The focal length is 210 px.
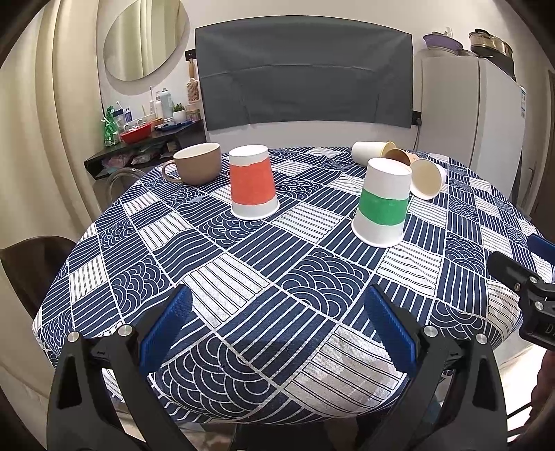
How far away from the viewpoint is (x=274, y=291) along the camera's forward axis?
19.7 centimetres

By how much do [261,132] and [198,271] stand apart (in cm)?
98.0

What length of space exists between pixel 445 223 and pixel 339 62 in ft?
3.21

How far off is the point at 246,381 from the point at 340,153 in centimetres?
54.8

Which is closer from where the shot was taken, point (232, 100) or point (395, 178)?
point (395, 178)

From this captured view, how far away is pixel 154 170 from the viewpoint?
1.765 feet

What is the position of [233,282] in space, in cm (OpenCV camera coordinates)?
(-4.3, 5.7, 20.8)

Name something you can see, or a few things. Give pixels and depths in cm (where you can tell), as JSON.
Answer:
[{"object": "oval mirror", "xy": [146, 42]}, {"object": "grey fabric panel", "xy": [305, 73], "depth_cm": 85.1}, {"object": "dark shelf", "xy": [139, 146], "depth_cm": 79.1}, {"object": "white fridge", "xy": [486, 115]}]

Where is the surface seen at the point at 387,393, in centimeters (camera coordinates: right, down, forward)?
(8.1, 12.3, 10.5)

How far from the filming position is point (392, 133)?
1011 millimetres

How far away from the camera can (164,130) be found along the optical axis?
0.83m

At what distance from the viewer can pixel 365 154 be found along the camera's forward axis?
41.9 centimetres

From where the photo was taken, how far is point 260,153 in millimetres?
262

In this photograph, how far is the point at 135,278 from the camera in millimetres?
211

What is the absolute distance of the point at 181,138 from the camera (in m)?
0.79

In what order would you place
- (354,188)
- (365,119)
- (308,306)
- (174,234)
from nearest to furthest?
(308,306) → (174,234) → (354,188) → (365,119)

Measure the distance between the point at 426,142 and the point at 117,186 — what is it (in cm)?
165.2

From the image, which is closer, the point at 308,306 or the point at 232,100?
the point at 308,306
